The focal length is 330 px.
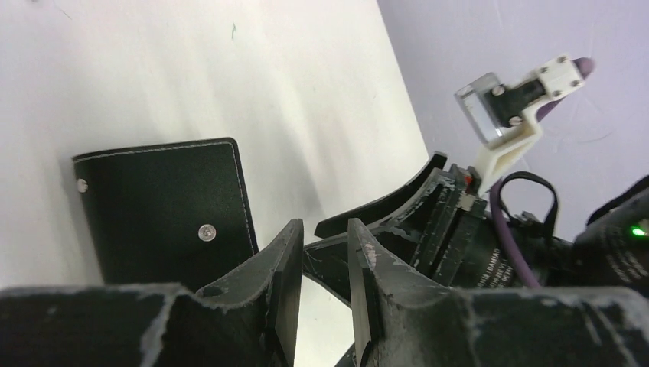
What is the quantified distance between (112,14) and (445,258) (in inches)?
10.13

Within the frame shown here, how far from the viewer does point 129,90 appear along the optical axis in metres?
0.207

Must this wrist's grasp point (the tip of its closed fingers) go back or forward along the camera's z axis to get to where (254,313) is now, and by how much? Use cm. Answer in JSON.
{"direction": "back", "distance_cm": 9.4}

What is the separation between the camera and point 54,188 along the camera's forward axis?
165 millimetres

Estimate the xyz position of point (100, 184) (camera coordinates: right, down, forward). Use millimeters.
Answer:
(-114, 0, 164)

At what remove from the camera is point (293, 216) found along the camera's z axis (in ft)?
0.959

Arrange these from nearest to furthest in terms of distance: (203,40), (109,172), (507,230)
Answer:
(109,172), (507,230), (203,40)

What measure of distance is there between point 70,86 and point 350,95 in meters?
0.303

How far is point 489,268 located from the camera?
0.196 metres

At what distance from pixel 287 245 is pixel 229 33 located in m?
0.245

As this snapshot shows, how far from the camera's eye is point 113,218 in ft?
0.541

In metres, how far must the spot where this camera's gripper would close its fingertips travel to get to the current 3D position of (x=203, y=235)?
0.074

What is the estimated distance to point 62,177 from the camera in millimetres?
169

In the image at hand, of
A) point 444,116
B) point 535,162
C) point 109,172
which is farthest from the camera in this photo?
point 444,116

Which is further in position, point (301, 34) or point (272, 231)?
point (301, 34)

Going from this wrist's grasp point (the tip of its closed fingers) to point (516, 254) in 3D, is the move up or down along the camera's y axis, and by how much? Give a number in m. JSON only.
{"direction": "down", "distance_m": 0.023}

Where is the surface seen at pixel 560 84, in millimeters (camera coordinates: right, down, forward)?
(120, -52, 171)

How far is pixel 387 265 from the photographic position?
90mm

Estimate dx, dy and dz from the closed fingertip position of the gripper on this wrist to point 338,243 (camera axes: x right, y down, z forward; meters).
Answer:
(0.008, 0.019, 0.064)

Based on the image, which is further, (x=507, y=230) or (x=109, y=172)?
(x=507, y=230)

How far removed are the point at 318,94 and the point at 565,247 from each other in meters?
0.270

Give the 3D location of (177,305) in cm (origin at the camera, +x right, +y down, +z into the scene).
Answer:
(-1.6, 1.3, 3.5)

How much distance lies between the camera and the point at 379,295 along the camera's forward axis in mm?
70

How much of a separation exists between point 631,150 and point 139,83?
25.52 inches

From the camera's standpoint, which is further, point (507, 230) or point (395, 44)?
point (395, 44)

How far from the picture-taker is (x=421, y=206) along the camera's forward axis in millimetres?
182
